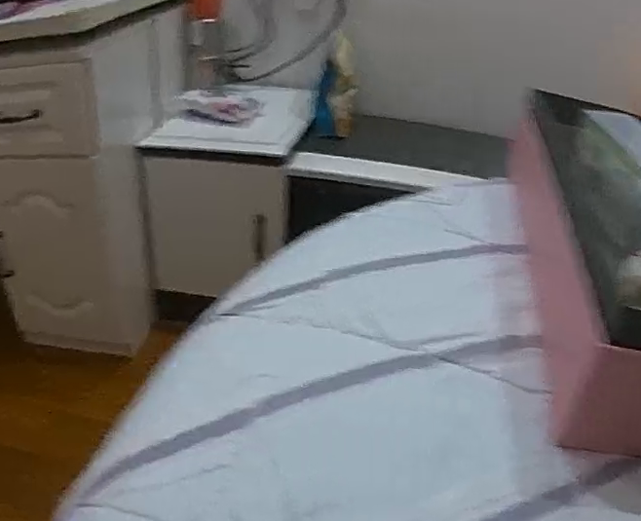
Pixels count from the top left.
Euclidean distance the surface at <189, 18> to the surface at <53, 247> - 54.6 cm
farthest of the surface at <293, 87> and the surface at <56, 445> - The surface at <293, 87>
distance camera to the surface at <0, 77> - 87.6 cm
